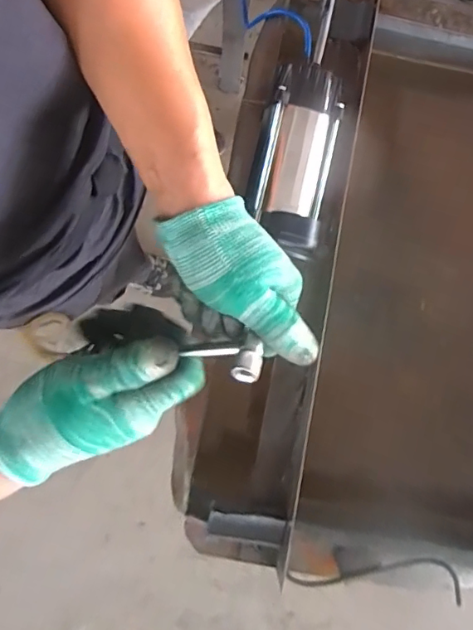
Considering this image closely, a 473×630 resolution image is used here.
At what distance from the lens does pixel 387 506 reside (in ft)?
2.630

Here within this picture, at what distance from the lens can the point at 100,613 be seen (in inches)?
58.74

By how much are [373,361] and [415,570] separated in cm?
30.8

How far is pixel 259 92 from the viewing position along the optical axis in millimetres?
592

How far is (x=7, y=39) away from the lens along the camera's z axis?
0.760ft

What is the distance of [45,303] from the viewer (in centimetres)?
54.9

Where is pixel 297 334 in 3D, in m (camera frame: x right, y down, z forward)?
(0.040, 0.002, 0.319)

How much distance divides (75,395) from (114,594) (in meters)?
1.326

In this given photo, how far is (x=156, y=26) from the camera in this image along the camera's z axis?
0.274 meters

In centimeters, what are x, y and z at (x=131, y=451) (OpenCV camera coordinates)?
(-27.9, 31.4, 150.0)

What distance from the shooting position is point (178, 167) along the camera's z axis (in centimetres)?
30.3

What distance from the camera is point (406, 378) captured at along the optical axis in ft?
2.827

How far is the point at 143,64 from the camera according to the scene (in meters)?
0.284

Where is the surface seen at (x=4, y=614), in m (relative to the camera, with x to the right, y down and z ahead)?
(-0.570, 0.678, 1.511)
